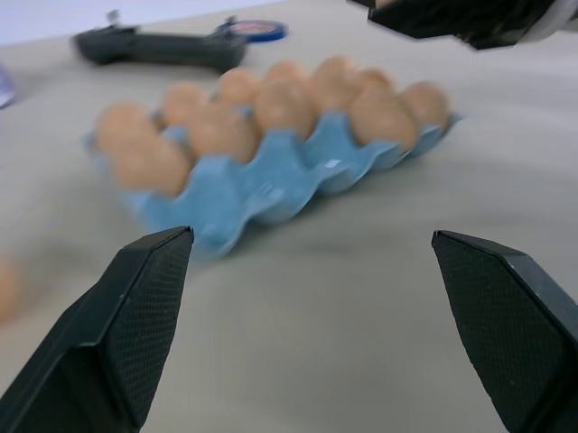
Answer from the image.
camera-to-point (160, 146) distance ... 19.8 cm
depth of point (252, 133) ... 21.9 cm
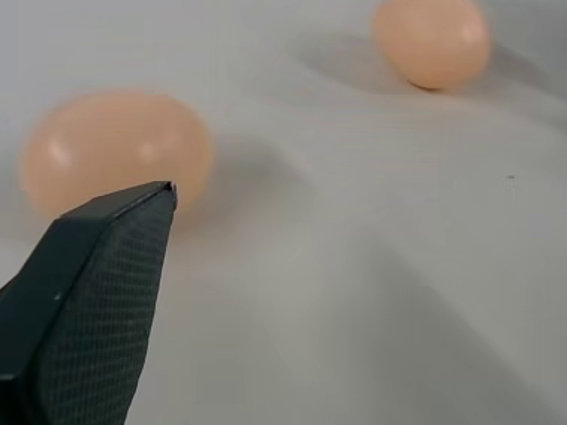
camera-to-point (80, 247) distance ... 7.3 cm
depth of point (129, 328) ... 8.3 cm
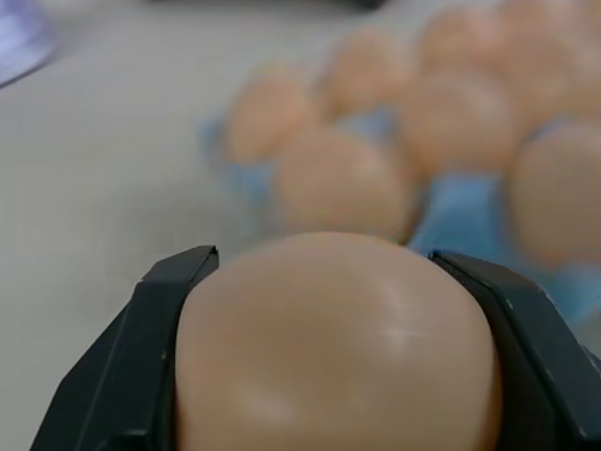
camera-to-point (282, 265) distance ... 7.2 cm
depth of point (184, 336) ... 6.8 cm
